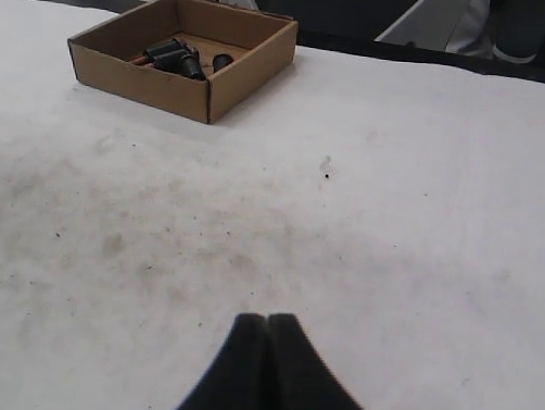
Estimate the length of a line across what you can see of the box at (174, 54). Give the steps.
True size ≈ 18.3 cm
Opposite edges: (78, 34), (275, 76)
Size in pixels = √((275 - 78)² + (76 - 34)²) = 201 px
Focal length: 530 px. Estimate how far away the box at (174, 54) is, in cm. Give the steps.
Depth = focal length · true size / size in pixels = 530 · 18.3 / 201 = 48.3 cm
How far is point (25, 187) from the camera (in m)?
0.372
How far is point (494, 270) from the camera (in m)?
0.322
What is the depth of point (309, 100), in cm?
48.2
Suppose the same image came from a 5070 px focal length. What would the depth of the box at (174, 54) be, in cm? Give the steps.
Depth = focal length · true size / size in pixels = 5070 · 18.3 / 201 = 461.6 cm
